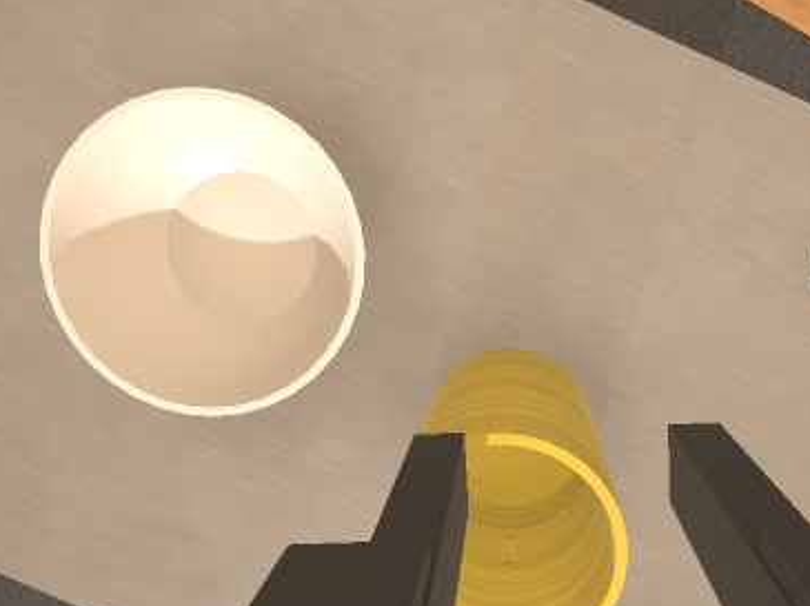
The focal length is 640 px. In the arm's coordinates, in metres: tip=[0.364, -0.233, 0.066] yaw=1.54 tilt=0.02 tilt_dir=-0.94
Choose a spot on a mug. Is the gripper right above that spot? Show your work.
Mug: at (529, 516)
Going straight down, the gripper lands at: (565, 458)
Gap right in the picture ≈ -0.011 m
Gap up in the picture ≈ -0.054 m
Picture right, in the arm's axes = (cos(yaw), sin(yaw)) = (cos(1.54), sin(1.54)) = (0.031, 1.000)
Picture up, in the arm's axes = (-sin(yaw), cos(yaw)) = (-1.000, 0.031)
Move = gap right × picture right + gap up × picture up = -0.011 × (0.031, 1.000) + (-0.054) × (-1.000, 0.031) = (0.054, -0.013) m
Goal = tip + move = (0.364, -0.233) + (0.054, -0.013) = (0.418, -0.246) m
Distance to move = √(0.054² + (-0.013)²) = 0.056 m
Lined up (within 0.02 m)? 0.056 ≥ 0.02, so no
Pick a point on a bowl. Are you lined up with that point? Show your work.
Bowl: at (203, 251)
Going straight down, the gripper lands at: (565, 458)
Gap right in the picture ≈ -0.132 m
Gap up in the picture ≈ 0.050 m
Picture right, in the arm's axes = (cos(yaw), sin(yaw)) = (cos(1.54), sin(1.54)) = (0.031, 1.000)
Picture up, in the arm's axes = (-sin(yaw), cos(yaw)) = (-1.000, 0.031)
Move = gap right × picture right + gap up × picture up = -0.132 × (0.031, 1.000) + 0.050 × (-1.000, 0.031) = (-0.054, -0.130) m
Goal = tip + move = (0.364, -0.233) + (-0.054, -0.130) = (0.310, -0.363) m
Distance to move = √((-0.054)² + (-0.130)²) = 0.141 m
Lined up (within 0.02 m)? 0.141 ≥ 0.02, so no
